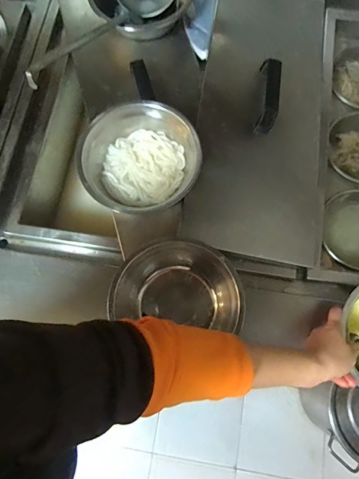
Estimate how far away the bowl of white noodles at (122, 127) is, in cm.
56.5
